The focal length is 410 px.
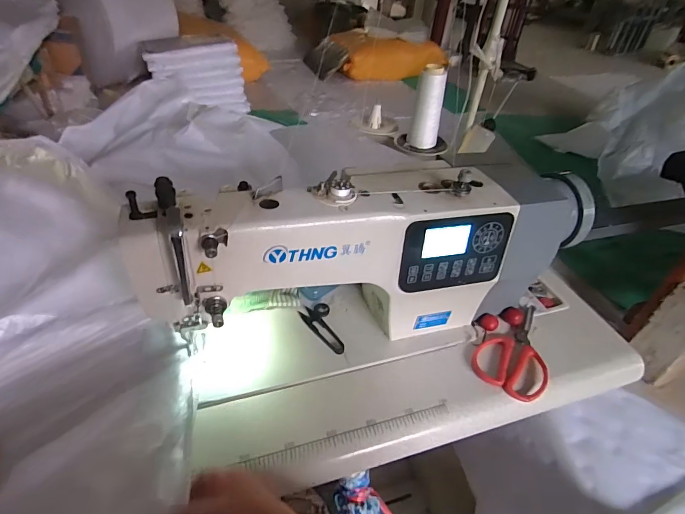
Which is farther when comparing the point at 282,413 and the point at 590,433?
the point at 590,433

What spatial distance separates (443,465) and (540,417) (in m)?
0.450

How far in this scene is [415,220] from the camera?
47.2 centimetres

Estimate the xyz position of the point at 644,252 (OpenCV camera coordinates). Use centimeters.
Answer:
(111.1, -1.8, 150.6)

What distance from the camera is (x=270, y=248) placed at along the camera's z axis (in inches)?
17.28

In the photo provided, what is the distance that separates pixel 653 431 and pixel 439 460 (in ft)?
1.774

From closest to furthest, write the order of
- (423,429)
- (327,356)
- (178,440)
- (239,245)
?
(239,245) < (178,440) < (423,429) < (327,356)

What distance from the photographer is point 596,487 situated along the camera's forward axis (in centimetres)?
70.0

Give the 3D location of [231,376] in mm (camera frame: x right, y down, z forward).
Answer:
(-149, 160, 552)

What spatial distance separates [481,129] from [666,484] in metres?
0.708

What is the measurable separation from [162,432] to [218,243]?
0.717 feet

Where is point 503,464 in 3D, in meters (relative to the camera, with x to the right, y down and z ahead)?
(0.329, 0.423, 0.847)

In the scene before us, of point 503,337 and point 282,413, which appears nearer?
point 282,413

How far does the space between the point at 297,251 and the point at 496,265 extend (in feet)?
0.910

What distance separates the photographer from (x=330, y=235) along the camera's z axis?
453 millimetres

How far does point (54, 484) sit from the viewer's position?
1.263 feet

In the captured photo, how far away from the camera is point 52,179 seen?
24.67 inches

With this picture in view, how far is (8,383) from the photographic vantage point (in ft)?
1.663

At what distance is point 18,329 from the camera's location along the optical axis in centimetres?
50.3

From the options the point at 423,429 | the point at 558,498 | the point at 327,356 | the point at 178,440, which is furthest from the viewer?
the point at 558,498

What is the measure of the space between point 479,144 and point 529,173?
255 mm

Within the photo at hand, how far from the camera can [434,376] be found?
22.21 inches

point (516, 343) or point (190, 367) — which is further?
point (516, 343)
